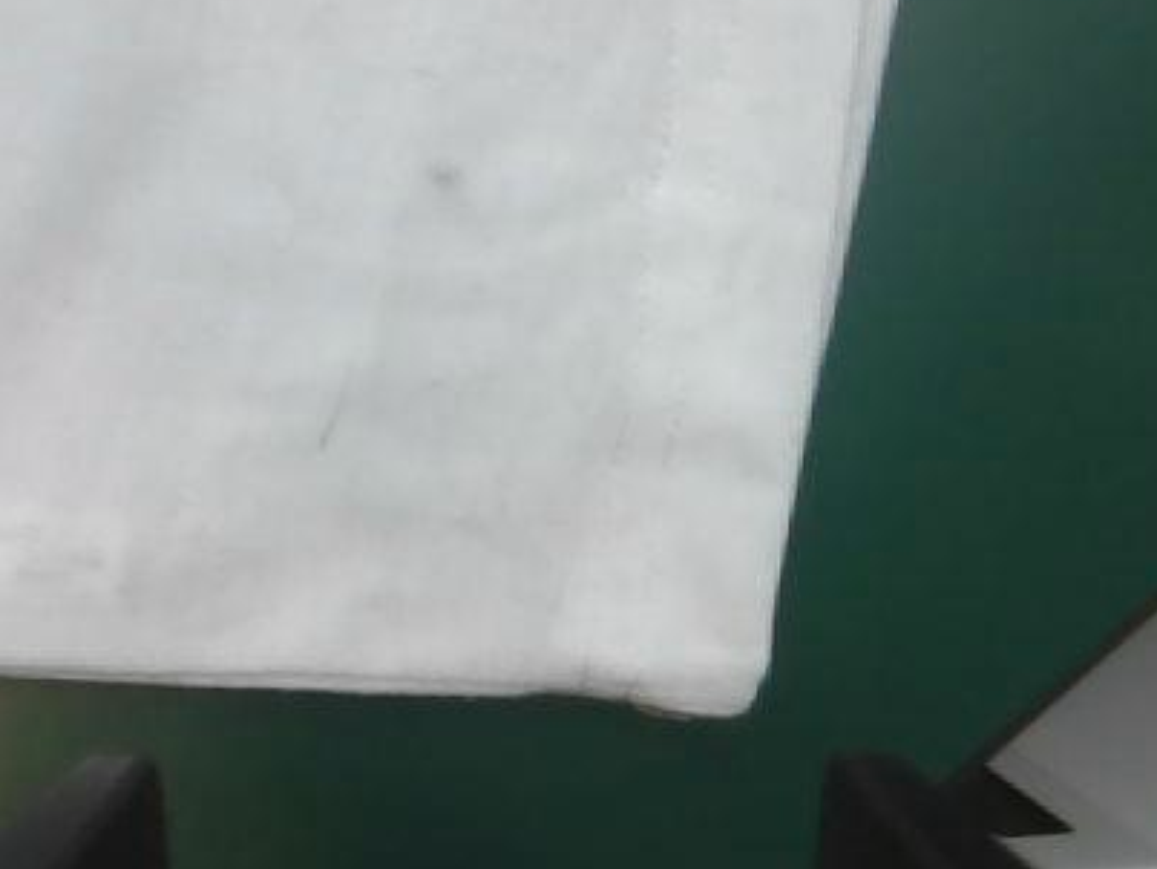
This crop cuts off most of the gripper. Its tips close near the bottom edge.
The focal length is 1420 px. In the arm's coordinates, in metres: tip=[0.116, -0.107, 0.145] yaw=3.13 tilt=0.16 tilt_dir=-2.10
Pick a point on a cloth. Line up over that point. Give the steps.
Cloth: pixel (165, 271)
Going straight down, the gripper lands at: (457, 616)
Offset right in the picture ~ -0.035 m
Offset up in the picture ~ 0.045 m
Picture right, in the arm's axes = (cos(yaw), sin(yaw)) = (cos(3.13), sin(3.13)) = (-1.000, 0.012)
Picture up, in the arm's axes = (-sin(yaw), cos(yaw)) = (-0.012, -1.000)
Move = offset right * picture right + offset up * picture up = -0.035 * (-1.000, 0.012) + 0.045 * (-0.012, -1.000) = (0.034, -0.045) m
Goal = tip + move = (0.116, -0.107) + (0.034, -0.045) = (0.150, -0.152) m
Length of the move = sqrt(0.034**2 + (-0.045)**2) = 0.056 m
Lined up already (within 0.02 m)? 0.056 >= 0.02, so no
